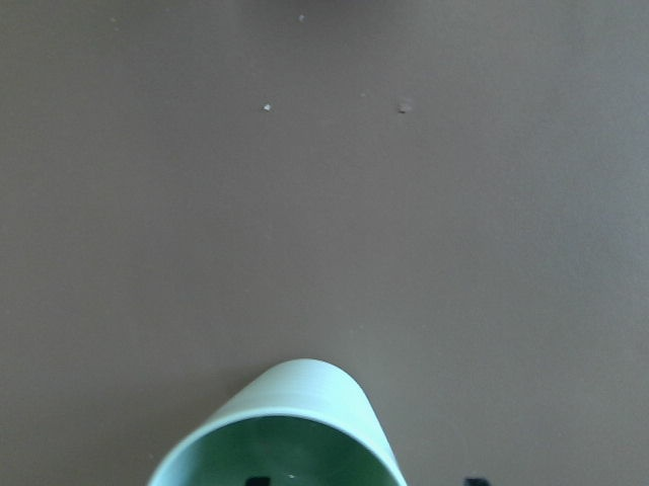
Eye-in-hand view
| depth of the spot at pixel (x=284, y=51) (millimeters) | 201 |
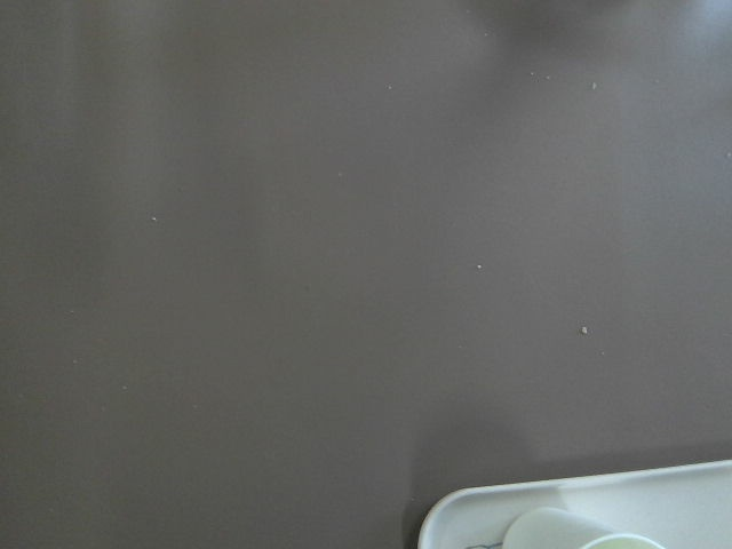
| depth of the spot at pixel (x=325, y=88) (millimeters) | 348 |
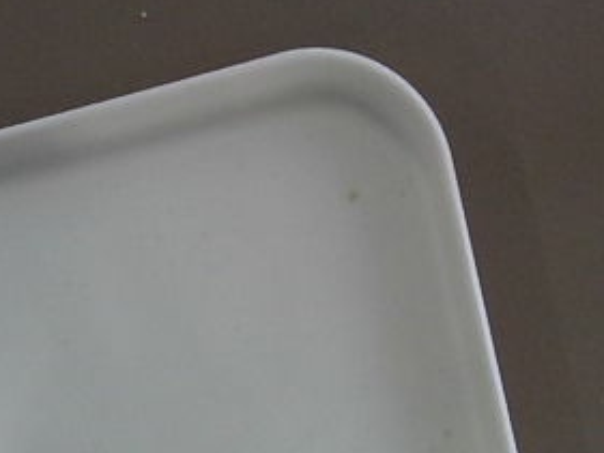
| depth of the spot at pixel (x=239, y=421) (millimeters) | 259 |
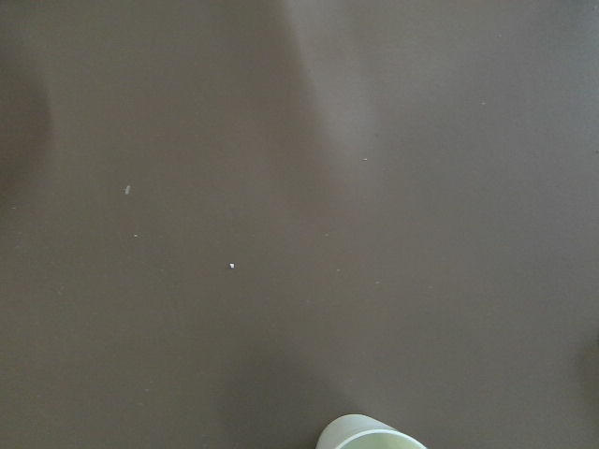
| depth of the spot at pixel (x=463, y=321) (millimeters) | 338 |
